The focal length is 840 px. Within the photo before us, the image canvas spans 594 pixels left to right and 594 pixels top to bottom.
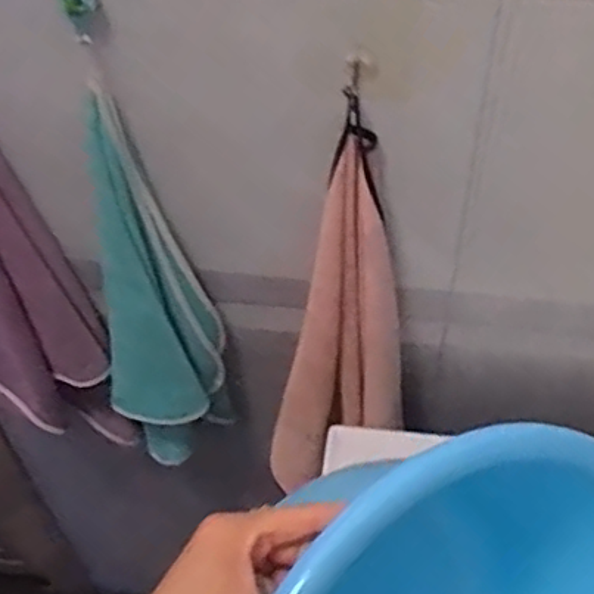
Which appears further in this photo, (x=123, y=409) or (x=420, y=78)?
(x=123, y=409)

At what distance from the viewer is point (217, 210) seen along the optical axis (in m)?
0.816

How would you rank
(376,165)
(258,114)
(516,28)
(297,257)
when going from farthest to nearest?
(297,257), (258,114), (376,165), (516,28)

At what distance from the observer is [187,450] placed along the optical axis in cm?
102.0

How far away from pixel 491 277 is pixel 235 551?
46.6 cm

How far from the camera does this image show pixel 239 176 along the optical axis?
79.8 cm

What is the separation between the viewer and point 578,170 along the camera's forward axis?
702mm

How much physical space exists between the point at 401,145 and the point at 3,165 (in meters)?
0.376

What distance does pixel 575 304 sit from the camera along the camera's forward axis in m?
0.786

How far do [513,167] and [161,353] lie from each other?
36.8cm

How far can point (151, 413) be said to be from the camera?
898 millimetres

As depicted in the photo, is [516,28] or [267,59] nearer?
[516,28]

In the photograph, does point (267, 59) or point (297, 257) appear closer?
point (267, 59)

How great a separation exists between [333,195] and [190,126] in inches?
5.87

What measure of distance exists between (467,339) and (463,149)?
0.782 feet

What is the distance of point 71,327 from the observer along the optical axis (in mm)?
923

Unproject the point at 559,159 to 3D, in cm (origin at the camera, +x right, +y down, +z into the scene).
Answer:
(21.5, -11.1, 69.4)

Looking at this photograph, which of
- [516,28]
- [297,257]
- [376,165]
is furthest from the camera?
[297,257]

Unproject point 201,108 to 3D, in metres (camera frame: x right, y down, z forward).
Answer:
(-0.082, -0.162, 0.748)

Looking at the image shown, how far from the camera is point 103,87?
693 millimetres

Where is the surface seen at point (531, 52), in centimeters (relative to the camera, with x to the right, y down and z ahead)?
(17.1, -17.7, 62.4)

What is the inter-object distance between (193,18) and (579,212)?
358mm

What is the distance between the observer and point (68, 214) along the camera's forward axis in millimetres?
855
